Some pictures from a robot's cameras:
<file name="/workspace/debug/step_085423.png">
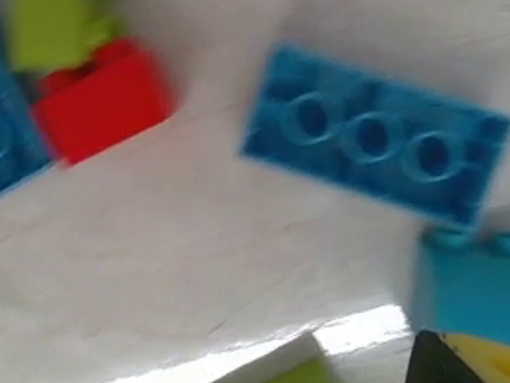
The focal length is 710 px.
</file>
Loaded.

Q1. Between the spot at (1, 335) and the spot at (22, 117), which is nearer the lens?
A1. the spot at (22, 117)

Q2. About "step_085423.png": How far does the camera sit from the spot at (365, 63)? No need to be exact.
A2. 8 in

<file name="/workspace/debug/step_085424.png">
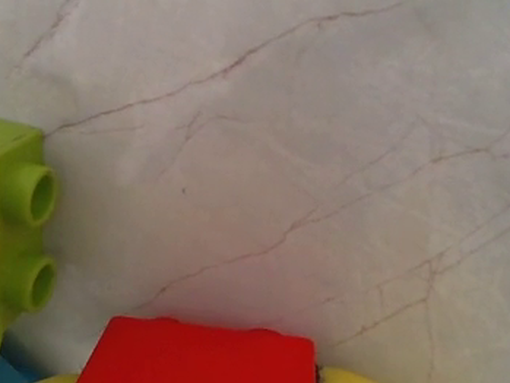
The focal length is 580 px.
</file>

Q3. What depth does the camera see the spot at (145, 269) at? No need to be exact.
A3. 4 in

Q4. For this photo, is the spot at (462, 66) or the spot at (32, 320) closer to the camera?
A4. the spot at (462, 66)

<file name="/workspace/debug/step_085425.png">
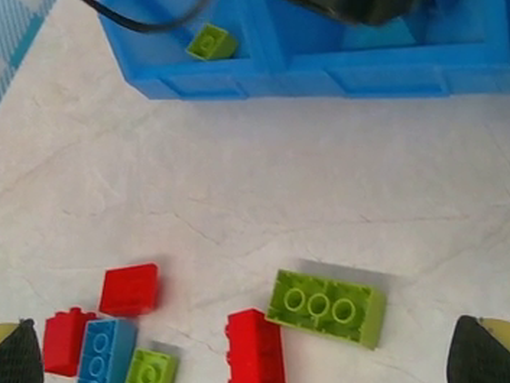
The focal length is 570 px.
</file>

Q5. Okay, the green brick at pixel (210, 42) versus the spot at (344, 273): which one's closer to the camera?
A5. the spot at (344, 273)

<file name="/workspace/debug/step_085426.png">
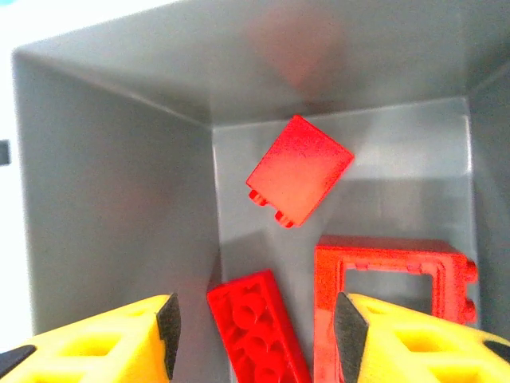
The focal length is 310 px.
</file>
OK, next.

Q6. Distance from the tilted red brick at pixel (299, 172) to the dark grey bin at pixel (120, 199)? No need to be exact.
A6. 3 in

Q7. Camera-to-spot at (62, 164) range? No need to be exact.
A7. 3 in

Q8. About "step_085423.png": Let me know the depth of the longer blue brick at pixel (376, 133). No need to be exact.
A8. 7 in

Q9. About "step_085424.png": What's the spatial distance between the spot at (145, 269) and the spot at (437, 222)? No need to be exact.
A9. 2 in

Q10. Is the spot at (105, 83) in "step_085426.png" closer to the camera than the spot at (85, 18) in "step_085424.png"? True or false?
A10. false

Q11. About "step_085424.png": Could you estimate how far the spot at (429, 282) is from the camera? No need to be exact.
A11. 3 in

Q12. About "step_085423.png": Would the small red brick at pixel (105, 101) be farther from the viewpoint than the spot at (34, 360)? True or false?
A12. false

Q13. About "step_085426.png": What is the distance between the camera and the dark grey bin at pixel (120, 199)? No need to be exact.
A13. 4 in

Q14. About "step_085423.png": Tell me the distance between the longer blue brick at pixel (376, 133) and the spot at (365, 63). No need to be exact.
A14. 1 in

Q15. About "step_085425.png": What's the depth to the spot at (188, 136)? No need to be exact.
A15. 19 in

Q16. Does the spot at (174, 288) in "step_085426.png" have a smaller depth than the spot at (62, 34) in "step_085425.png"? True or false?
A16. true

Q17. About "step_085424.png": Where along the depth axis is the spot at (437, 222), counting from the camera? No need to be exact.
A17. 3 in

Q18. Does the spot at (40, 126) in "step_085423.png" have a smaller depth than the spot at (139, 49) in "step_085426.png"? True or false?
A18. false

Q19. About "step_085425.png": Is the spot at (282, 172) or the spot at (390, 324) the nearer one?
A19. the spot at (390, 324)

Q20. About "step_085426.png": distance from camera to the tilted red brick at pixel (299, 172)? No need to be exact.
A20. 5 in

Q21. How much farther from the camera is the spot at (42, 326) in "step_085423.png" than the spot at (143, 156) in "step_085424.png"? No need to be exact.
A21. 5 in

